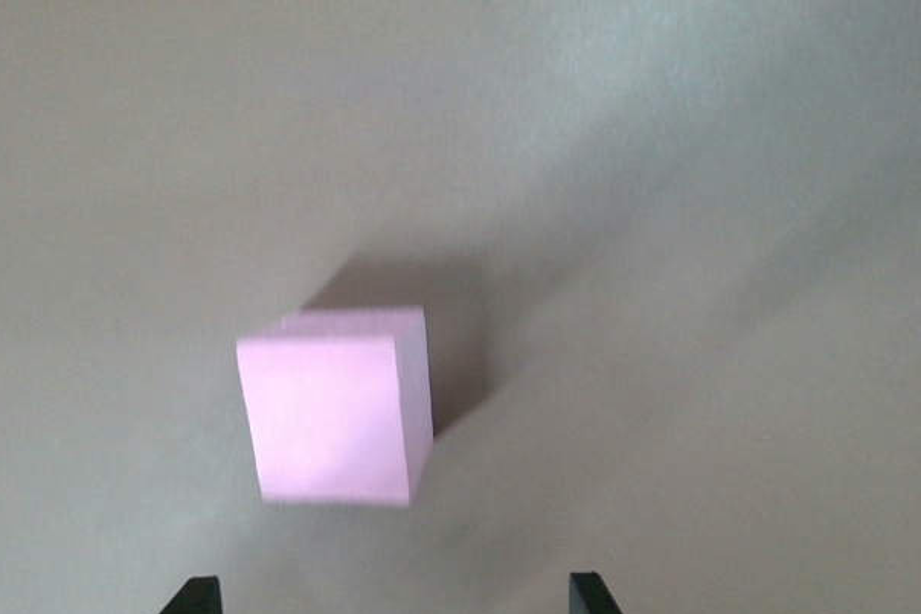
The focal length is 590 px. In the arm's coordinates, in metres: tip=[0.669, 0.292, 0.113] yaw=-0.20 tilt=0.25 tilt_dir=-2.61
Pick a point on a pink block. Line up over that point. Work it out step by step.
Pink block: at (336, 380)
Where the gripper would land: (456, 429)
Error right in the picture ≈ -0.036 m
Error up in the picture ≈ 0.039 m
Picture right, in the arm's axes = (cos(yaw), sin(yaw)) = (cos(-0.20), sin(-0.20)) = (0.980, -0.199)
Picture up, in the arm's axes = (-sin(yaw), cos(yaw)) = (0.199, 0.980)
Move = error right * picture right + error up * picture up = -0.036 * (0.980, -0.199) + 0.039 * (0.199, 0.980) = (-0.028, 0.045) m
Goal = tip + move = (0.669, 0.292) + (-0.028, 0.045) = (0.641, 0.337) m
Length of the move = sqrt((-0.028)^2 + 0.045^2) = 0.053 m
Lined up to begin with (within 0.02 m)? 0.053 >= 0.02, so no
